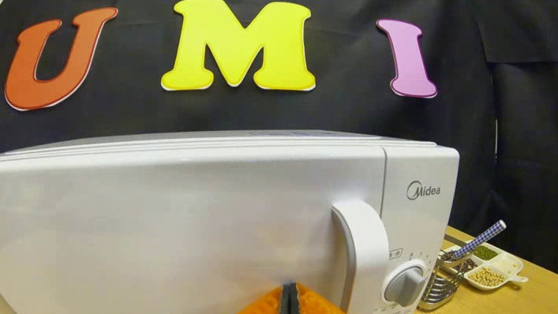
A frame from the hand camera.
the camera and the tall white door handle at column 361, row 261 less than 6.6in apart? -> yep
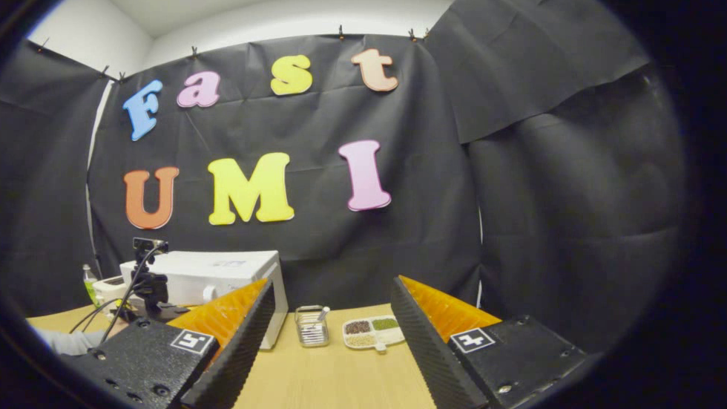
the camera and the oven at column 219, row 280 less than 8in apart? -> nope
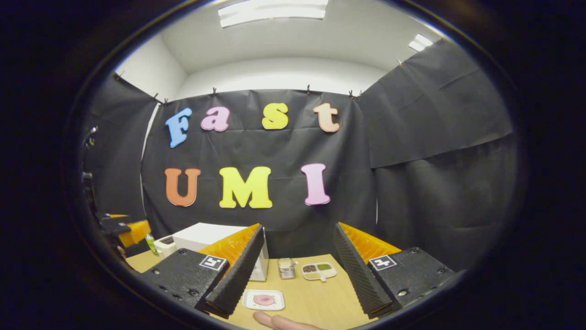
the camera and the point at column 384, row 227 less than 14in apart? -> nope
